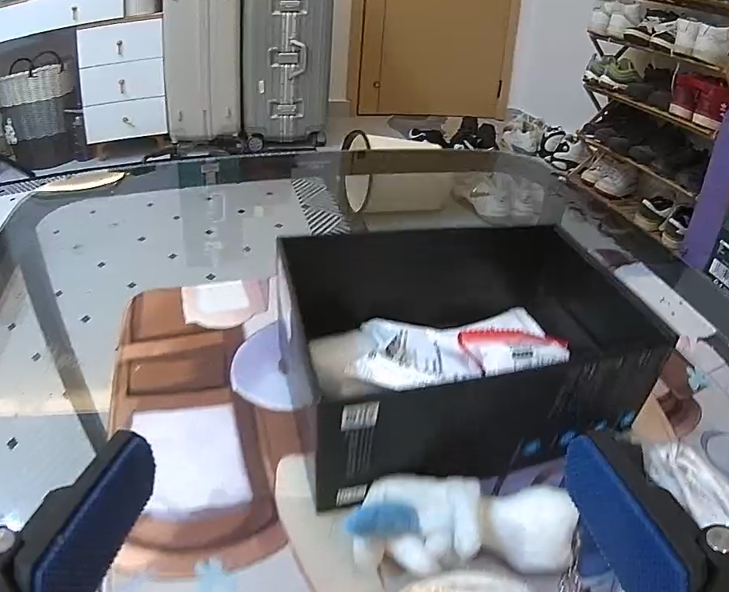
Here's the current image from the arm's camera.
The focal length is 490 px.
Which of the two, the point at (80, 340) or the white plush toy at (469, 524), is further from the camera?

Out of the point at (80, 340) and the white plush toy at (469, 524), the one further from the camera is the point at (80, 340).

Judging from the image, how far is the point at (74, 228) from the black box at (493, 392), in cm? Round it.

The straight-line distance between the point at (74, 228) and the black box at (493, 392) is 41 cm.

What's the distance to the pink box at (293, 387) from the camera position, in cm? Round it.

I can't find the pink box in this picture.

